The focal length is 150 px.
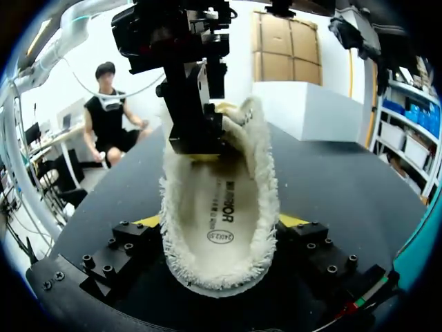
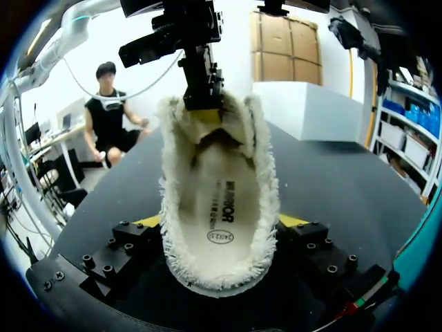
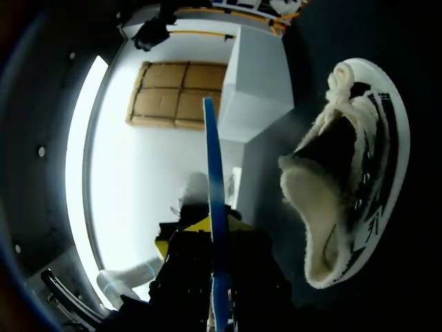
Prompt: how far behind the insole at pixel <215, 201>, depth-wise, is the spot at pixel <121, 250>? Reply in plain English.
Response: Looks like 1268 mm.

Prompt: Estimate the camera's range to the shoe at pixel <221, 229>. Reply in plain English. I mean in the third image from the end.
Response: 97 mm from the camera.

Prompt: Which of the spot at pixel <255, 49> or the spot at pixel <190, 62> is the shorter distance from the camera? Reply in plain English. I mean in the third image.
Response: It's the spot at pixel <255, 49>.

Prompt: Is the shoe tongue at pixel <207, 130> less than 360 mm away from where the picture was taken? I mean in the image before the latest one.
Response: Yes.

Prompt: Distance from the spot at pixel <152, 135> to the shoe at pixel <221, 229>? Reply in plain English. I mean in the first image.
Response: approx 363 mm

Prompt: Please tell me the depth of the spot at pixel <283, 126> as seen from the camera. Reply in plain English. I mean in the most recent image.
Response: Close to 329 mm.

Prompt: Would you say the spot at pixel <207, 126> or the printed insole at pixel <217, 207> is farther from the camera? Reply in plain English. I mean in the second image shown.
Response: The spot at pixel <207, 126>, I'd say.

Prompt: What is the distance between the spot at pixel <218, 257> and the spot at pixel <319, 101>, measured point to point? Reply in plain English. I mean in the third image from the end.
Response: It comes to 358 mm.

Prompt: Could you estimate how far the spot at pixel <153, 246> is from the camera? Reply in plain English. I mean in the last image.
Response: Around 1400 mm.

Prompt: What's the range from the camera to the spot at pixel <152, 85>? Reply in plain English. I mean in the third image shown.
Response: The depth is 1317 mm.

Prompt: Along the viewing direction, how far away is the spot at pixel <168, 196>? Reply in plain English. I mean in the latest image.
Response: Depth: 1439 mm.

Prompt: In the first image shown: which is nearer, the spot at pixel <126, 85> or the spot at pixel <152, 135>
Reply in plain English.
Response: The spot at pixel <152, 135> is in front.

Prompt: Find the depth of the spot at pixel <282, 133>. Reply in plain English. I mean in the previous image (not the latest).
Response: Its depth is about 355 mm.

